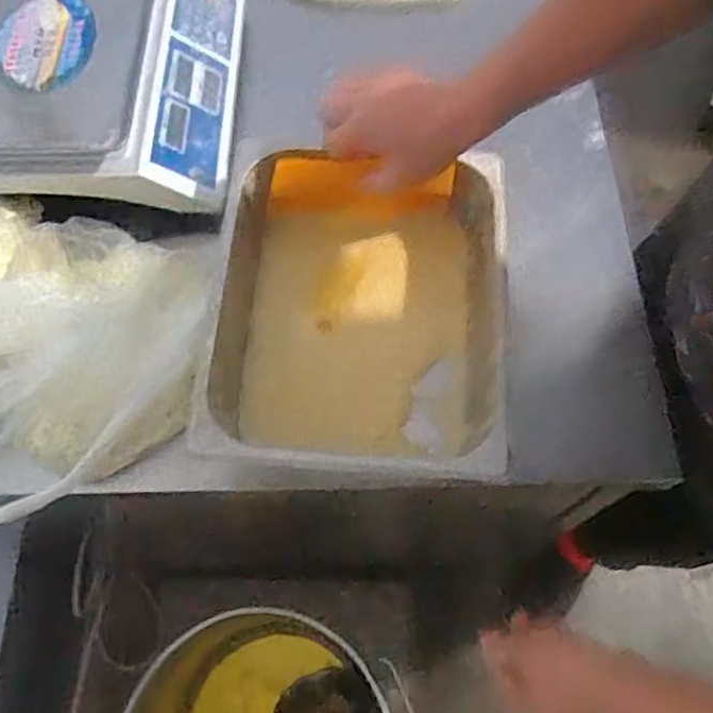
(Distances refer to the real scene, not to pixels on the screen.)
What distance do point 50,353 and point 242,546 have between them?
0.957 m

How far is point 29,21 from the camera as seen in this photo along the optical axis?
2.465 ft

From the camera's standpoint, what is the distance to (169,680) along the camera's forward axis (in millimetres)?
1302

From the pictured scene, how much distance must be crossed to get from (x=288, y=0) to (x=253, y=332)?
0.509 meters

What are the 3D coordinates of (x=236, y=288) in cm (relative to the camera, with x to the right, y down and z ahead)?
(-11.9, -6.9, 69.4)

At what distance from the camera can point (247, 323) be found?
27.87 inches

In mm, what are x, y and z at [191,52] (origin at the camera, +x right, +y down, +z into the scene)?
(-192, -354, 794)

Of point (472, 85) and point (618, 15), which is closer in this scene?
point (618, 15)

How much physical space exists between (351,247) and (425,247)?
0.257 ft

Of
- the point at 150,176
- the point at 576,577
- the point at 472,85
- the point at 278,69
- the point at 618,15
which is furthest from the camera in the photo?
the point at 576,577

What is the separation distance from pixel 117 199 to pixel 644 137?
1.528 meters

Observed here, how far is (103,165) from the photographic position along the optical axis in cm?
70.5

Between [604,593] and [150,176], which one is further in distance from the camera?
[604,593]

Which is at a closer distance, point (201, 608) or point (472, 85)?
point (472, 85)

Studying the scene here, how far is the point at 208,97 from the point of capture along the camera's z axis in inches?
31.15

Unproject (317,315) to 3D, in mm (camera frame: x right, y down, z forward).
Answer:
(-41, -44, 727)

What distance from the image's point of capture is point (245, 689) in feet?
4.341

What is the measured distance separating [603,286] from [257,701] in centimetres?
98.4

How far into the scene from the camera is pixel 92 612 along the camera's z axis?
1.368 metres

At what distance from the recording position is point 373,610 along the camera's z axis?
4.564 feet

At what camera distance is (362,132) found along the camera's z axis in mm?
623

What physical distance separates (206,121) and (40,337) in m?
0.332

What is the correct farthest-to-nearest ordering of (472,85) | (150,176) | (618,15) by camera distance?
(150,176) → (472,85) → (618,15)
